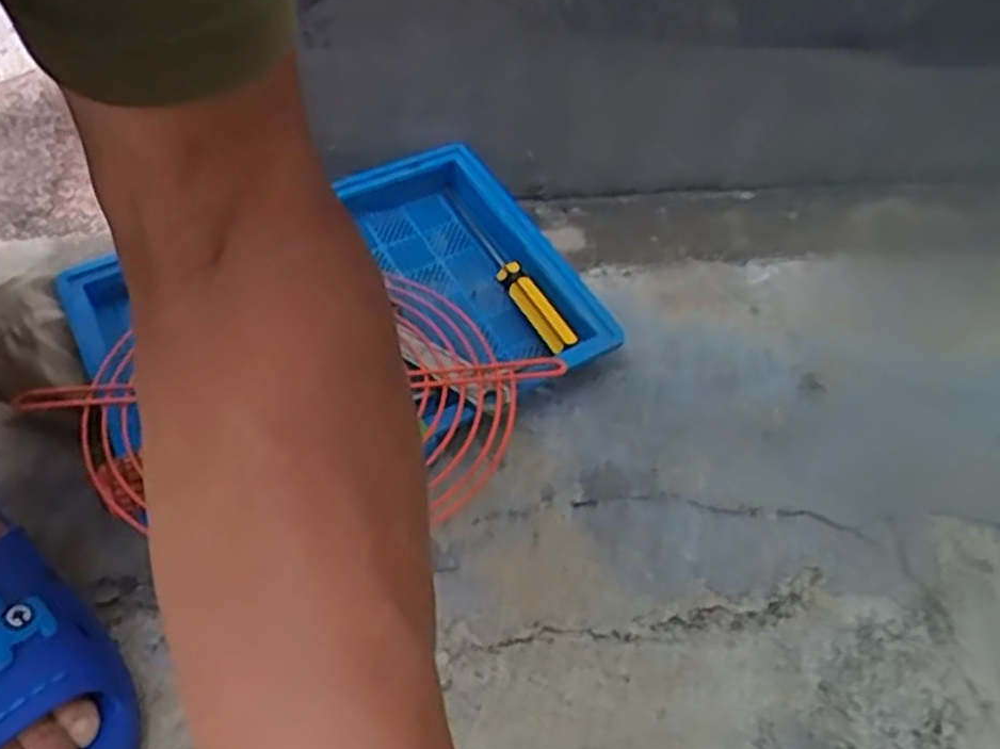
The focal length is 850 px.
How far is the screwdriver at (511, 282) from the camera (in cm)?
53.4
